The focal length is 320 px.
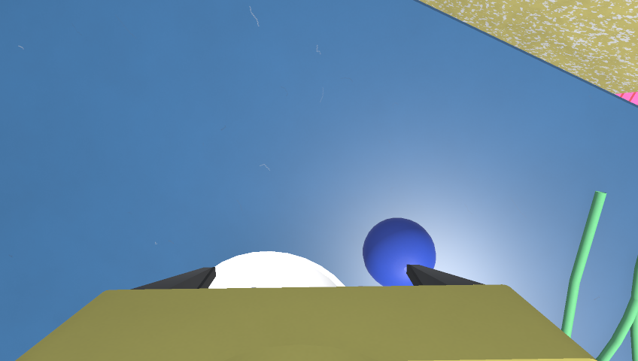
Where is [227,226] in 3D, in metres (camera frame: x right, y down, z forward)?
(-0.058, 0.029, 0.205)

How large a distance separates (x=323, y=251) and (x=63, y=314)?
18.4cm

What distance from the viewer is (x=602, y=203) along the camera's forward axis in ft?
0.615

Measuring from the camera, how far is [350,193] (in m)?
0.198

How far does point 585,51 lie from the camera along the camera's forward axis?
2.227 feet

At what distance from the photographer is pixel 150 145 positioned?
7.80 inches

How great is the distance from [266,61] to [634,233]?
24.1 cm

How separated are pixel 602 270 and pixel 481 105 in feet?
0.420

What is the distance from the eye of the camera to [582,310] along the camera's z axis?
0.672 ft

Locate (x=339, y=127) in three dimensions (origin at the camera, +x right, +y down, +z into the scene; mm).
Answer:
(12, -31, 191)

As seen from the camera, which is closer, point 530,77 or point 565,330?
point 530,77

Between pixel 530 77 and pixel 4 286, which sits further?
pixel 4 286

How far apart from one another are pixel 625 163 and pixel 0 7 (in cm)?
37.3

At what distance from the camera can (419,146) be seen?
191 mm

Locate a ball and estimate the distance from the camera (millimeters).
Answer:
(396, 250), 164 millimeters

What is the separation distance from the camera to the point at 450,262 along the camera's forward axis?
0.203 m

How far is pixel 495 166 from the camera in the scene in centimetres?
19.1
